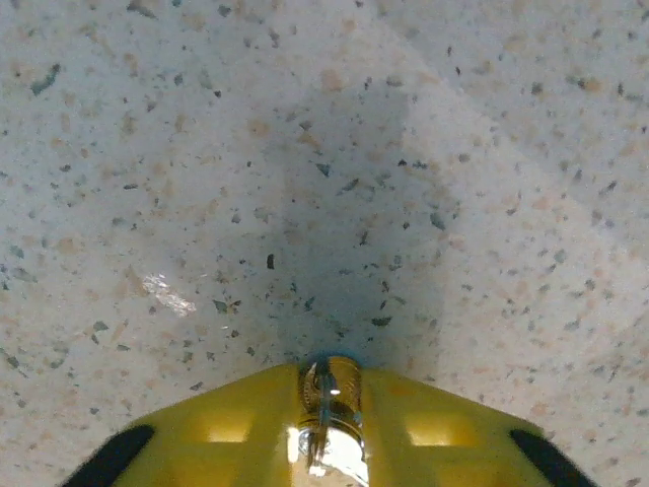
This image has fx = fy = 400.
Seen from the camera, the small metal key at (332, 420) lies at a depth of 8.5 cm.
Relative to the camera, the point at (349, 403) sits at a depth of 8.7 cm.
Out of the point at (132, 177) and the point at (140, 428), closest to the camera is the point at (140, 428).
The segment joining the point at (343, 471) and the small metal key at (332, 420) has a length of 1.4 cm.
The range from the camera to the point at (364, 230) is 8.6 cm.
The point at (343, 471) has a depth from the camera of 8.8 cm.
